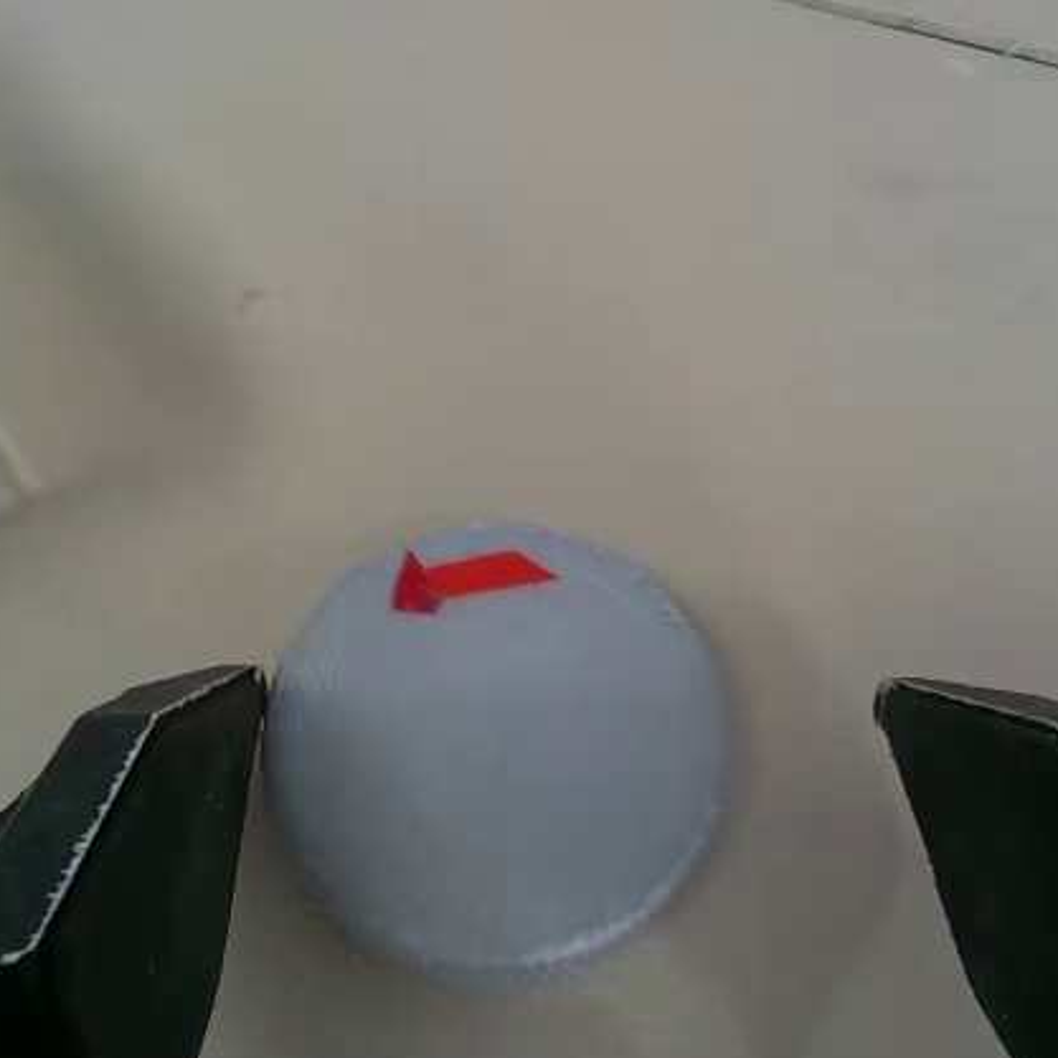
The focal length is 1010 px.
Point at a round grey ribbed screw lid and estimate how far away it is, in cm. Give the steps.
Location: (498, 759)
Edges: (295, 850), (706, 645)
Size in the image = √((706 - 295)² + (850 - 645)²) = 459 px
Real size ≈ 4.7 cm
Distance from the camera = focal length × real size / size in the image = 1010 × 4.7 / 459 = 10.3 cm
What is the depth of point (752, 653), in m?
0.11
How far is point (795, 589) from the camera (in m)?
0.12
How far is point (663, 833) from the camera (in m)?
0.10
